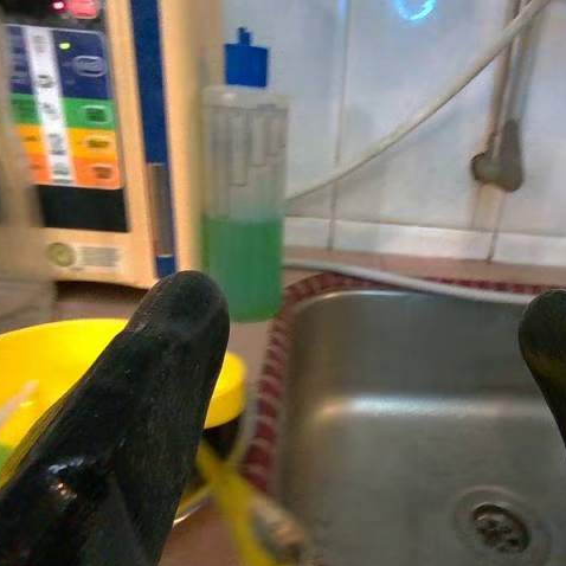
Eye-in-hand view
**Determine whether the green soap bottle at (243,115) is narrower than 3 centimeters.**
no

**Estimate how far the sink basin at (422,458) lies from the green soap bottle at (243,115) in the physical scene. Answer in centimeters.**
about 36.1 centimeters

**length the green soap bottle at (243,115) please
Answer in centimeters.**
about 20.7 centimeters

**How far from the camera would you say the green soap bottle at (243,115) is, in centimeters?**
about 31.4 centimeters

